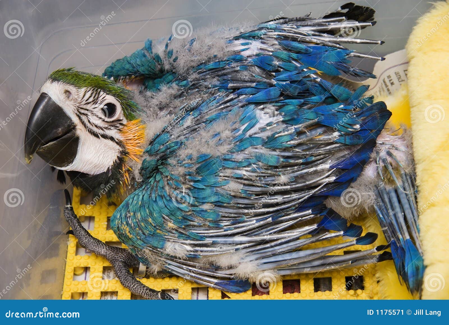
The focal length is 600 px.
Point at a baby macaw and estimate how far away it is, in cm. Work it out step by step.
Location: (219, 149)
Endpoints: (27, 159), (383, 127)
Span in pixels = sqrt((383 - 27)^2 + (159 - 127)^2) = 357 px
Real span ≈ 32.0 cm
Distance from the camera = focal length * real span / span in pixels = 600 * 32.0 / 357 = 53.8 cm
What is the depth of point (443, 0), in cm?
57.3
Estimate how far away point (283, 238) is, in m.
0.534
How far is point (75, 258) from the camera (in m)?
0.614
